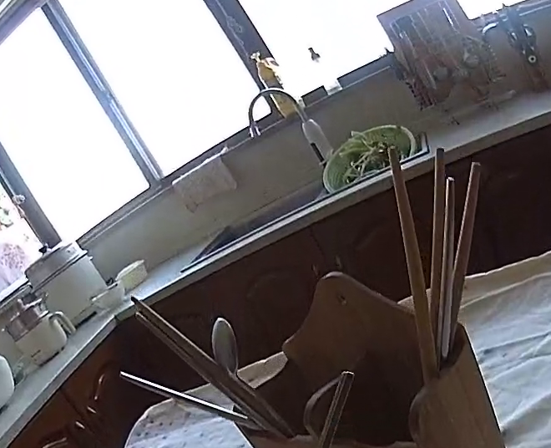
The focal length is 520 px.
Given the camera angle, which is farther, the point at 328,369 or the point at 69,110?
the point at 69,110

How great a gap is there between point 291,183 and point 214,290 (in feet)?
1.906

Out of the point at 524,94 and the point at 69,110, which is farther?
the point at 69,110

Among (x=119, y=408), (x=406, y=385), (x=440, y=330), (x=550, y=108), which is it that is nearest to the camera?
(x=440, y=330)

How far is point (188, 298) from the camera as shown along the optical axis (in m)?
1.511

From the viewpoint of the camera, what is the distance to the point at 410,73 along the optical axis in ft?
5.004

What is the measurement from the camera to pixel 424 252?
1307 mm

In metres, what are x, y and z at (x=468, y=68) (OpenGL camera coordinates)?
(0.575, 0.510, -1.474)

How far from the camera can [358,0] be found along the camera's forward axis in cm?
183.2

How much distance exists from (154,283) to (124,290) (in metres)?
0.149

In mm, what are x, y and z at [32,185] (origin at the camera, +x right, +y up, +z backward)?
(-1221, 257, -2423)

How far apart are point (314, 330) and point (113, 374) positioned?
4.336ft

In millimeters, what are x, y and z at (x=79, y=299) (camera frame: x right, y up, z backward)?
(-733, -252, -1821)

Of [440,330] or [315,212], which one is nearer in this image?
[440,330]

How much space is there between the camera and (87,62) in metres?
2.166

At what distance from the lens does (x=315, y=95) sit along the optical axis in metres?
1.863

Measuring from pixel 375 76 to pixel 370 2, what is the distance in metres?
0.356

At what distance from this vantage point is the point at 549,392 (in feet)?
1.160

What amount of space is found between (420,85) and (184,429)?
126.5 cm

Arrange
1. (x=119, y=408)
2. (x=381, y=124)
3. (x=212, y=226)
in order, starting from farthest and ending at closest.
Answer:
(x=212, y=226) > (x=381, y=124) > (x=119, y=408)

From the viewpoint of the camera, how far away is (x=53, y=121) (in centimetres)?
229.5

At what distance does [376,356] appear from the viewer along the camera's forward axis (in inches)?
11.73

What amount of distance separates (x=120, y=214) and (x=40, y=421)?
1.232 m
